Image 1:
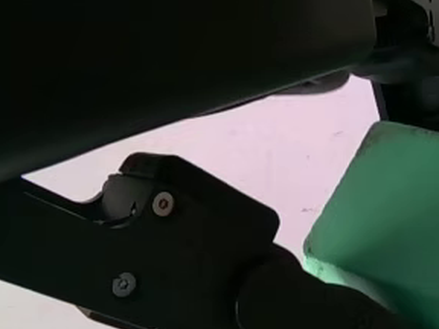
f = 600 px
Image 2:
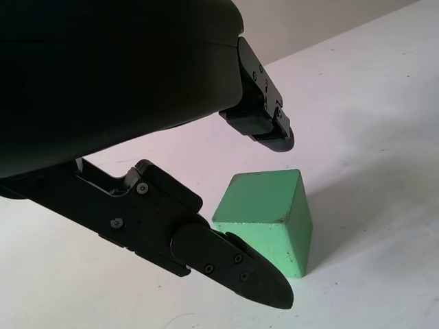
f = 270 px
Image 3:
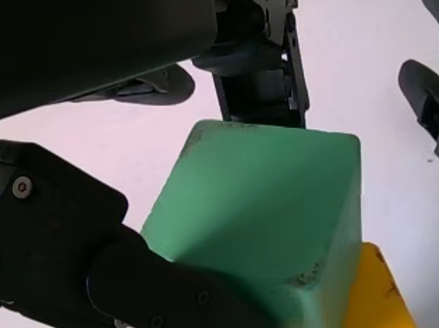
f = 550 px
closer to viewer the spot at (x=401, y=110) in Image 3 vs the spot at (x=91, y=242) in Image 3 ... spot at (x=91, y=242) in Image 3
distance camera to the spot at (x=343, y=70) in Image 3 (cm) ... 35.9
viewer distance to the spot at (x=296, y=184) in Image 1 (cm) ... 32.0
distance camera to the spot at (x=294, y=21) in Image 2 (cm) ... 42.7
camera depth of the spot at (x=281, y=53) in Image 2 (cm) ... 45.4
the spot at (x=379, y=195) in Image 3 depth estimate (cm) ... 30.1
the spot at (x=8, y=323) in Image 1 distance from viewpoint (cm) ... 32.1
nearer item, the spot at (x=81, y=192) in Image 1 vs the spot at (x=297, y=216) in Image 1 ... spot at (x=297, y=216) in Image 1
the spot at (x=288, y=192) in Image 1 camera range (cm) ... 31.9
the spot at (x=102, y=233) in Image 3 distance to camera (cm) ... 9.2
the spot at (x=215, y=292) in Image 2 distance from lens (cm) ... 17.5
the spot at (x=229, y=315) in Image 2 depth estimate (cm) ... 16.0
